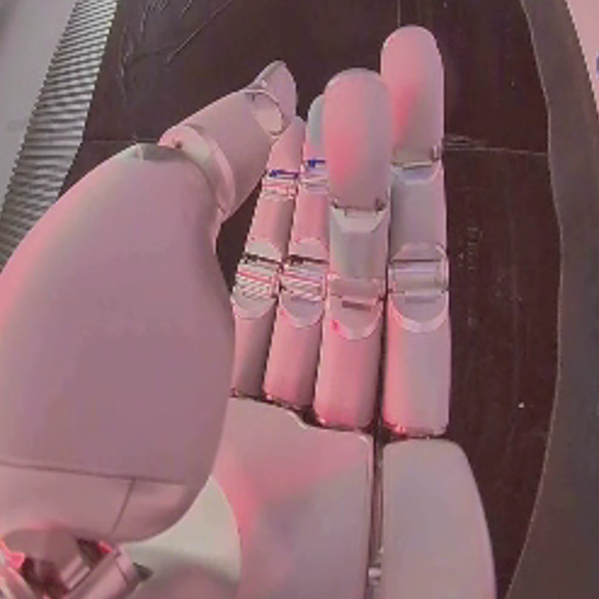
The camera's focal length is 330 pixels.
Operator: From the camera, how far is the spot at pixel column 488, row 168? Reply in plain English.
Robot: The spot at pixel column 488, row 168 sits about 72.6 centimetres away.
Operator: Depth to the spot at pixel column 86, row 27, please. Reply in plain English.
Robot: It's about 96.1 centimetres away.
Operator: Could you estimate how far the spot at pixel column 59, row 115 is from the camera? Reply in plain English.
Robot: I'd estimate 90.8 centimetres.
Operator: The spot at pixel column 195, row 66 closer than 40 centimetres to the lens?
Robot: no
